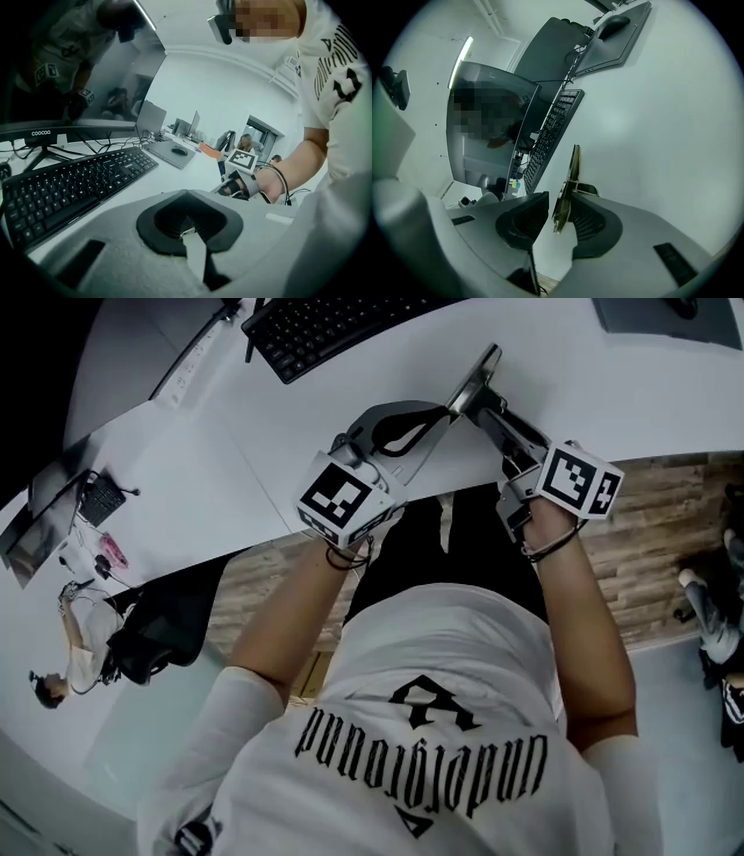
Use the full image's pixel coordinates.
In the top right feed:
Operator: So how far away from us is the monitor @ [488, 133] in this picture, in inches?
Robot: 12.0 inches
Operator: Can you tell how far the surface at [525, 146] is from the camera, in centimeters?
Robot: 51.8 centimeters
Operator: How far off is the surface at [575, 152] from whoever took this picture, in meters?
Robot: 0.153 meters
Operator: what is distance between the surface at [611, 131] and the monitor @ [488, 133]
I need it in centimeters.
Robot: 41.8 centimeters
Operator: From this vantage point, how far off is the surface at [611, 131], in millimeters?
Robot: 113 millimeters
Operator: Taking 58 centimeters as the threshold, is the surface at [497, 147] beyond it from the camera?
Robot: no
